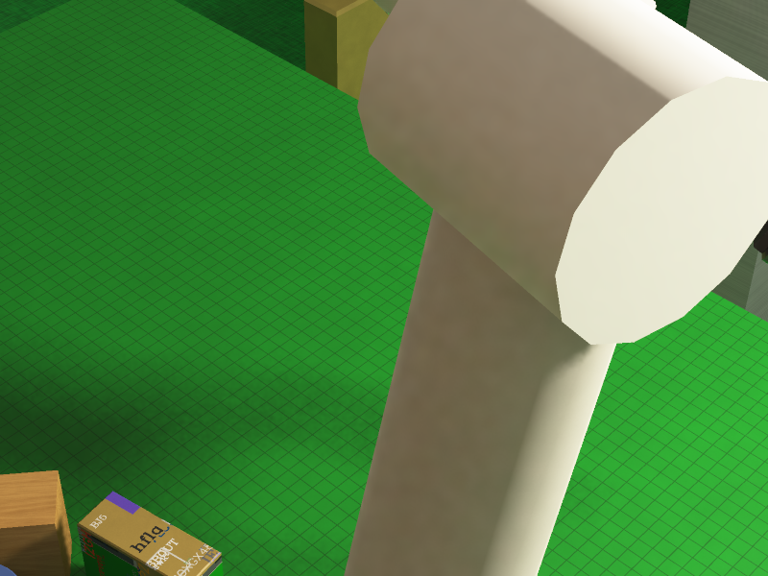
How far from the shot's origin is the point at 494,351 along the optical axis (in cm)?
50.7

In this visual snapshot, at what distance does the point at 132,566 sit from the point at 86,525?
0.035 metres

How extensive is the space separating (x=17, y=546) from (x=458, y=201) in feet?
1.531

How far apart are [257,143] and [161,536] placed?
1.544ft

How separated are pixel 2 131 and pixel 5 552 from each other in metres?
0.482

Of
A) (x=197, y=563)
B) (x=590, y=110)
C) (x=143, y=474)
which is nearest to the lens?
(x=590, y=110)

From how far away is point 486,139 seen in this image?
1.515 feet

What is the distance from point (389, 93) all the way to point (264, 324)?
57.7cm

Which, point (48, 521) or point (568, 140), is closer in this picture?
point (568, 140)

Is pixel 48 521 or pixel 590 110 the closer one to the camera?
pixel 590 110

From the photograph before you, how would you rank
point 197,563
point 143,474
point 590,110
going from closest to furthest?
point 590,110 → point 197,563 → point 143,474

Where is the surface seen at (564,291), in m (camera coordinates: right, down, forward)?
(0.054, 0.001, 0.455)

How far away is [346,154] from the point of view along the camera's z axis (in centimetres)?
121.4

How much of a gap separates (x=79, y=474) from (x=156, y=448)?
0.052 m

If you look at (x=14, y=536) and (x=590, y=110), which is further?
(x=14, y=536)

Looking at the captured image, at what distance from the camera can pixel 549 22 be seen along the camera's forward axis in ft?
1.526

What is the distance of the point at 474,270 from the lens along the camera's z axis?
0.498 meters

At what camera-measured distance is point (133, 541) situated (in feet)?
2.703

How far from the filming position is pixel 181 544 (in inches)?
32.40

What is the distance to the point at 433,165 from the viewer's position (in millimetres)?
485

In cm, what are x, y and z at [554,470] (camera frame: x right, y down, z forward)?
(6.2, 6.6, 54.6)

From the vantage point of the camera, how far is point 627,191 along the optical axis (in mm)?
445

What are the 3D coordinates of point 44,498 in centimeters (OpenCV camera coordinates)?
(-19.2, 11.9, 85.3)
